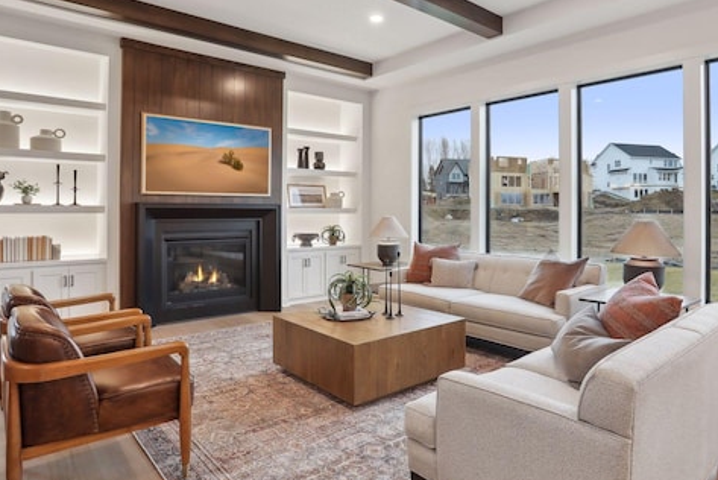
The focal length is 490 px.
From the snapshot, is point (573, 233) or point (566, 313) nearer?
point (566, 313)

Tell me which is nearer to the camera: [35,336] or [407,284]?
[35,336]

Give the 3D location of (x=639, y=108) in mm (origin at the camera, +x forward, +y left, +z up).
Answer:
(4467, -2743, 1281)

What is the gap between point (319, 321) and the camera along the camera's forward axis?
150 inches

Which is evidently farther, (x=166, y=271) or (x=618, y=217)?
(x=166, y=271)

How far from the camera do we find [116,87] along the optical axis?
17.5ft

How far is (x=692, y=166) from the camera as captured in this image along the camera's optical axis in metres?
3.94

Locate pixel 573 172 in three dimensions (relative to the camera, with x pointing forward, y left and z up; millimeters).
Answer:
(4874, -2241, 707)

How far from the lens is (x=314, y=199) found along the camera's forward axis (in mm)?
7071

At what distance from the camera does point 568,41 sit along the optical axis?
4783 mm

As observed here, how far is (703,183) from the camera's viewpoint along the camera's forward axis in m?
3.91

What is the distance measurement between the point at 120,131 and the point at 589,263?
16.5 ft

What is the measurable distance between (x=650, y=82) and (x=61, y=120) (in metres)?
6.00

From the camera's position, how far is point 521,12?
4.65 m

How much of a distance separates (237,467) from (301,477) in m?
0.36

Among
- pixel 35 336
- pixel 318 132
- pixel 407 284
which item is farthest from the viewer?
pixel 318 132

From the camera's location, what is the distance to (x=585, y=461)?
1.49 metres

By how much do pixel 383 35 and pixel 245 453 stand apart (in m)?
4.52

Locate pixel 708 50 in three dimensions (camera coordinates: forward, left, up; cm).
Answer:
(376, -292, 158)

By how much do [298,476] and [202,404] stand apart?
3.86 feet

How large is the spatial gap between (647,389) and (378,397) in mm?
2119

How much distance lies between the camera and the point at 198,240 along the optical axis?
19.6 feet

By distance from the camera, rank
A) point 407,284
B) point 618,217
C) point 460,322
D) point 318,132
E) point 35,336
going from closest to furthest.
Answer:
1. point 35,336
2. point 460,322
3. point 618,217
4. point 407,284
5. point 318,132
